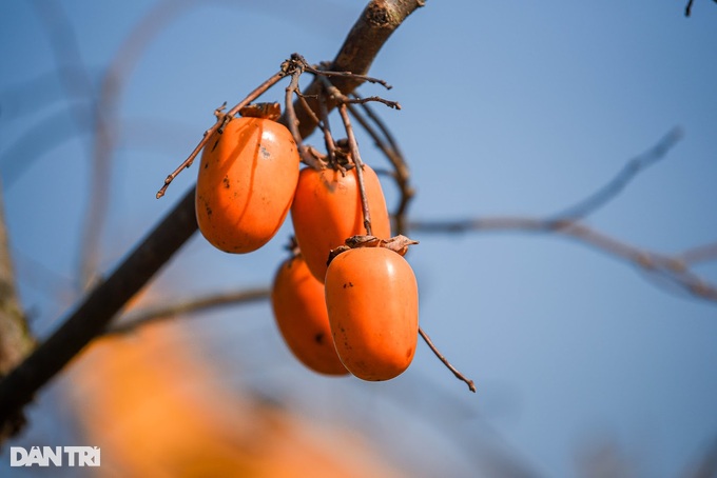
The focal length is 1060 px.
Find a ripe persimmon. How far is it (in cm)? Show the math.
Position in the image: (246, 183)
Edges: (227, 252), (265, 118)
Size in pixels = √((265 - 227)² + (252 - 118)²) = 139 px
Real size ≈ 6.4 cm
Distance from the camera = focal length × real size / size in pixels = 1060 × 6.4 / 139 = 48.8 cm
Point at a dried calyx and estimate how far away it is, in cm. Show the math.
Position in the image: (373, 242)
Edges: (329, 252), (418, 241)
Size in pixels = √((418 - 329)² + (252 - 241)²) = 90 px
Real size ≈ 4.2 cm
Distance from the camera = focal length × real size / size in pixels = 1060 × 4.2 / 90 = 49.5 cm
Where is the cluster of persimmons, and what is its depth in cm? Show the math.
Position in the image: (329, 254)
Edges: (224, 125), (403, 370)
Size in pixels = √((403 - 224)² + (370 - 125)²) = 303 px
Real size ≈ 14.1 cm
Distance from the camera = focal length × real size / size in pixels = 1060 × 14.1 / 303 = 49.3 cm
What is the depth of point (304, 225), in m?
0.514
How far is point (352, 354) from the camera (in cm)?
47.2
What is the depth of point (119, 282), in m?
0.629
